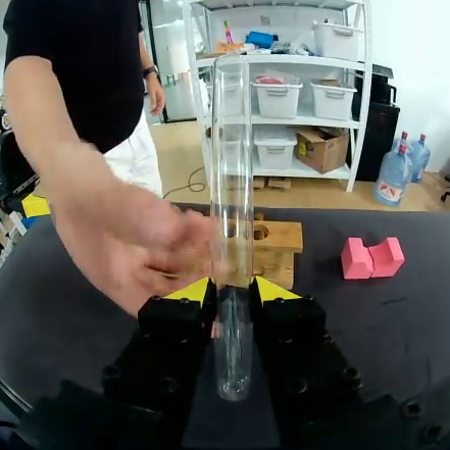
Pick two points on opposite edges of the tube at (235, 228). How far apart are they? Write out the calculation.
True span ≈ 1.6 cm
Edge pixels: (219, 228), (252, 228)
Span in pixels = 252 − 219 = 33 px
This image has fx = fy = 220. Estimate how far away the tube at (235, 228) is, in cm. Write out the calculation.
Depth = focal length × true span / span in pixels = 220 × 1.6 / 33 = 10.7 cm
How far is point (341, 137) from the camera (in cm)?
139.7
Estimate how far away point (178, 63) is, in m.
2.77
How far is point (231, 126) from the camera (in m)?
0.11
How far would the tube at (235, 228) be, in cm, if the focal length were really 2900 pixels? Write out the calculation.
Depth = focal length × true span / span in pixels = 2900 × 1.6 / 33 = 140.6 cm
